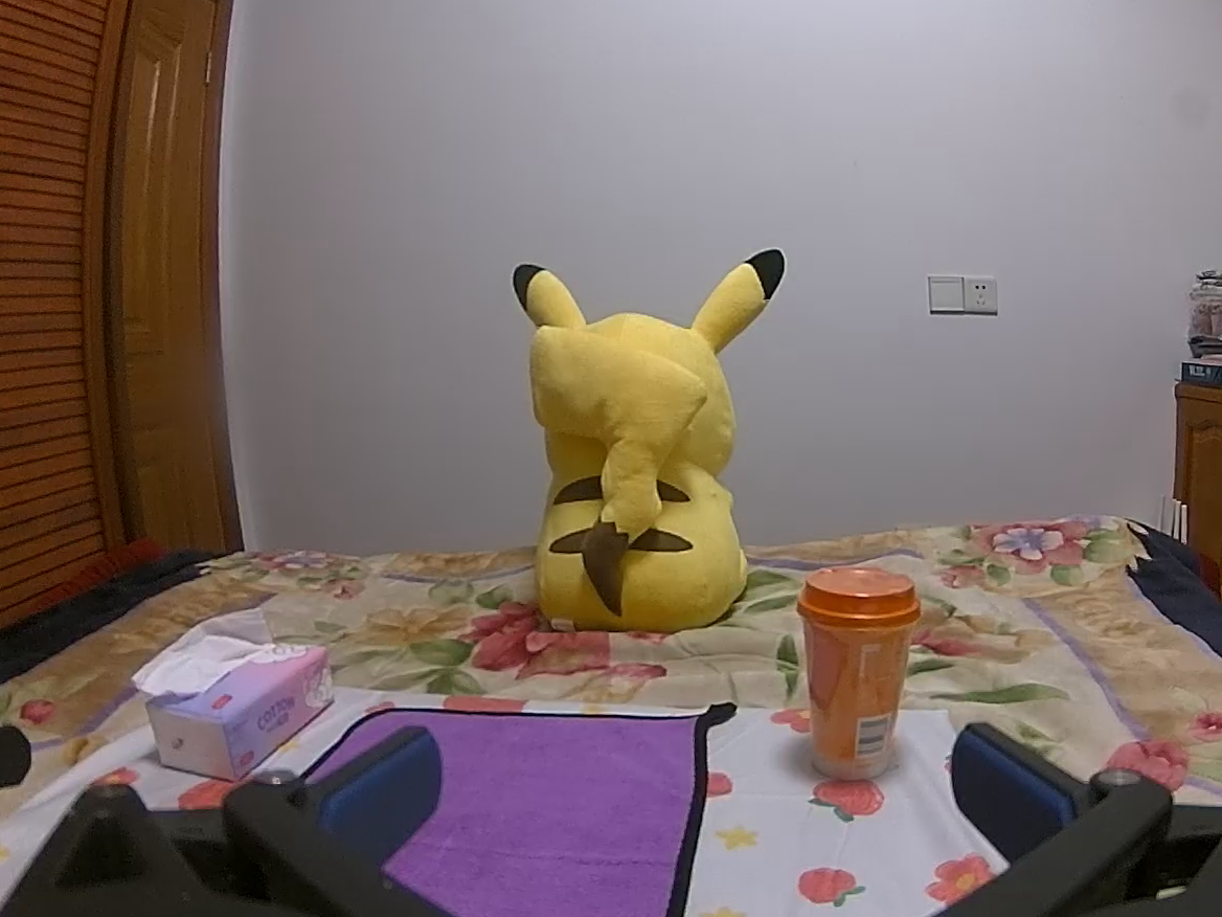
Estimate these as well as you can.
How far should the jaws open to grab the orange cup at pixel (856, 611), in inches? ~2.6 in
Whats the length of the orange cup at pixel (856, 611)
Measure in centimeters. ~14.7 cm
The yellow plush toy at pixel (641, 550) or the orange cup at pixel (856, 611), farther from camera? The yellow plush toy
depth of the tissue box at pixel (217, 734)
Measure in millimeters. ~486 mm
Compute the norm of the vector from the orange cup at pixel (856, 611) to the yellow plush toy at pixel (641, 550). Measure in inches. ~15.4 in
